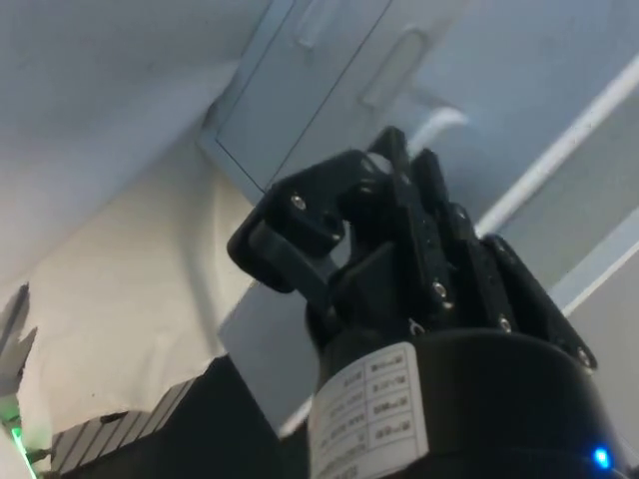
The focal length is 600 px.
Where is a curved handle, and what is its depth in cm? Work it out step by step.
Location: (406, 52)
Opposite edges: (382, 61), (407, 77)
Size in the image = √((407 - 382)² + (77 - 61)²) = 30 px
Real size ≈ 2.3 cm
Distance from the camera = focal length · real size / size in the image = 600 · 2.3 / 30 = 46.0 cm
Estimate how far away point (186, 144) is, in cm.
57.9
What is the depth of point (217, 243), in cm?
74.9
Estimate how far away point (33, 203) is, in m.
0.50
